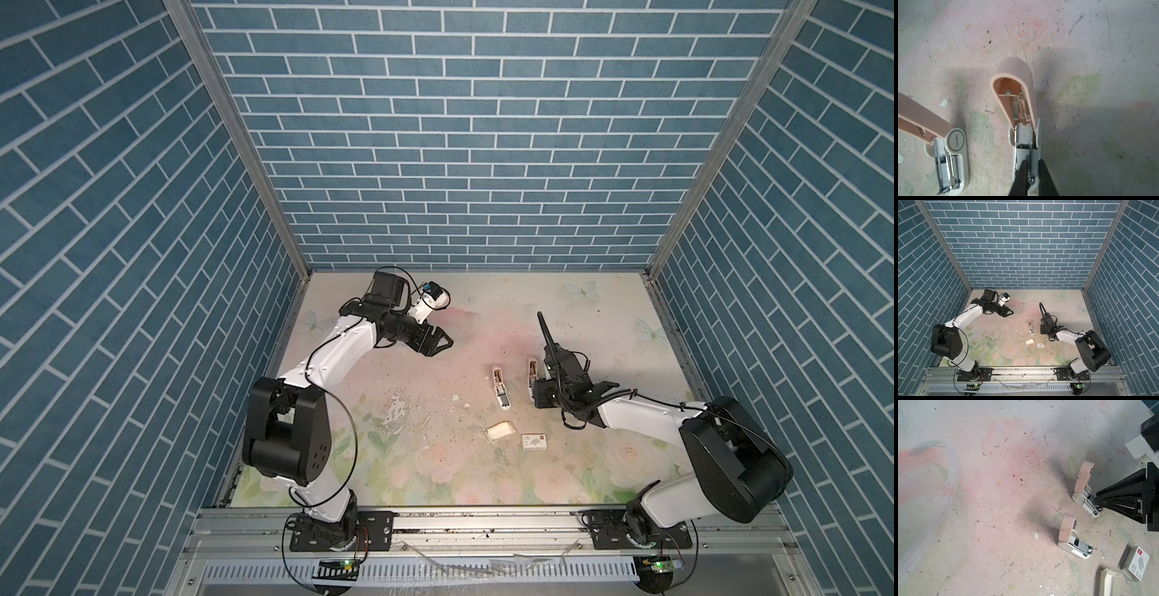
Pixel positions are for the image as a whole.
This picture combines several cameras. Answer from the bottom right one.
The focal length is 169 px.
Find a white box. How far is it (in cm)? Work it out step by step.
Location: (1135, 564)
Edge pixels: (1129, 579), (1142, 549)
Size in pixels = √((1142 − 1129)² + (579 − 549)²) = 33 px
Physical size ≈ 6.0 cm
Distance from the camera = focal length × physical size / size in pixels = 169 × 6.0 / 33 = 30.7 cm
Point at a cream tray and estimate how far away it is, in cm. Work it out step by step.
Location: (1108, 588)
Edge pixels: (1098, 589), (1120, 592)
Size in pixels = √((1120 − 1098)² + (592 − 589)²) = 22 px
Physical size ≈ 3.8 cm
Distance from the camera = focal length × physical size / size in pixels = 169 × 3.8 / 22 = 29.2 cm
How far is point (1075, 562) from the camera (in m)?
0.296
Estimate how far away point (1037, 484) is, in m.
0.317
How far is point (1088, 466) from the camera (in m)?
0.275
